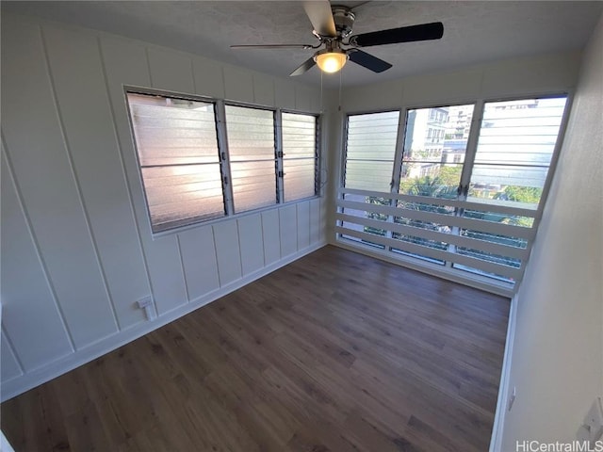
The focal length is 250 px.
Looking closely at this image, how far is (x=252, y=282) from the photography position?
3131mm

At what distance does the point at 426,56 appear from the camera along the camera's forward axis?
2252mm

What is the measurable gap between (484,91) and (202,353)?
3.72 m

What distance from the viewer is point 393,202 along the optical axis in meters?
3.47

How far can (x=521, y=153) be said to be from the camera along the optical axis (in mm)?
2488

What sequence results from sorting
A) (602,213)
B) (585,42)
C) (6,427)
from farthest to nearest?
(585,42), (6,427), (602,213)

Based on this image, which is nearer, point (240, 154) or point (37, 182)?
point (37, 182)

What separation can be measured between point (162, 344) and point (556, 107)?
4.20 metres

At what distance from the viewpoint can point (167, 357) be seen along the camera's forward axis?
2.03m

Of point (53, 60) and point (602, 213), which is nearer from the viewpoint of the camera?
point (602, 213)

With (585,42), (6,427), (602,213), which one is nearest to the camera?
(602,213)

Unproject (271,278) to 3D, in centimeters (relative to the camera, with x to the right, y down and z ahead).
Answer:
(-39, 69, 323)

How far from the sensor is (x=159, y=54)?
1.99 metres

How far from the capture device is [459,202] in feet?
9.47

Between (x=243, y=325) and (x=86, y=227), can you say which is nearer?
(x=86, y=227)

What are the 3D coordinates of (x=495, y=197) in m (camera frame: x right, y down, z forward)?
(2.14, -0.32, 2.71)

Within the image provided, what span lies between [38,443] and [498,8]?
12.3 feet

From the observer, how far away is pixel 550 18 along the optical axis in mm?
1551

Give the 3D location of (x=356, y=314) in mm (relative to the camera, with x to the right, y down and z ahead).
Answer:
(564, 902, 2516)

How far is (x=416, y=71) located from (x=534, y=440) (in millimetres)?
3097

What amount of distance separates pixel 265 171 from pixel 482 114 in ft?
8.19

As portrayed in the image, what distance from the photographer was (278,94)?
9.69ft

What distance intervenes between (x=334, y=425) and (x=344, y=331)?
0.82 metres
